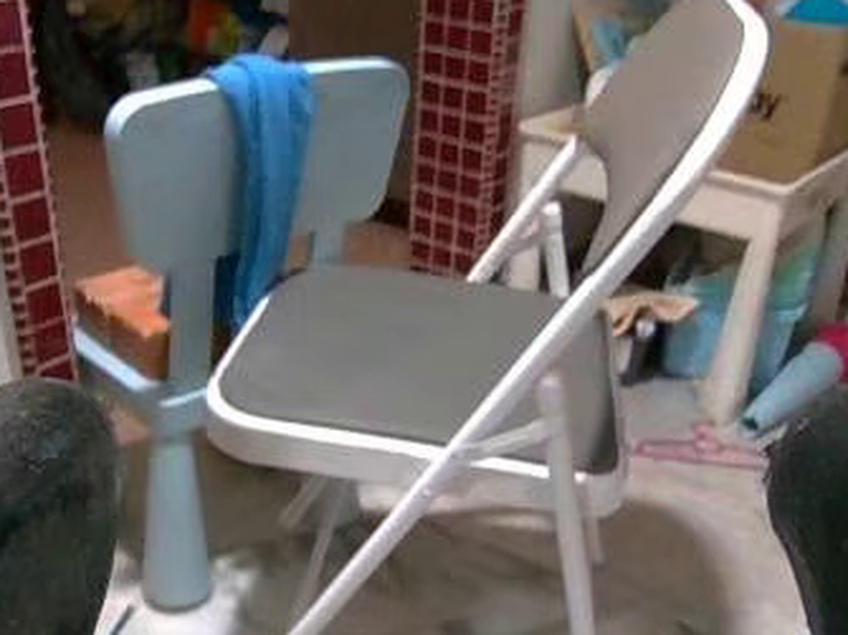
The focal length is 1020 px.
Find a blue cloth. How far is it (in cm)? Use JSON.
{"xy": [264, 89], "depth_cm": 101.1}
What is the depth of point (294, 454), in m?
0.90
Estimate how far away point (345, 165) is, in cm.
114.7
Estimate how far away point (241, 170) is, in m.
1.05
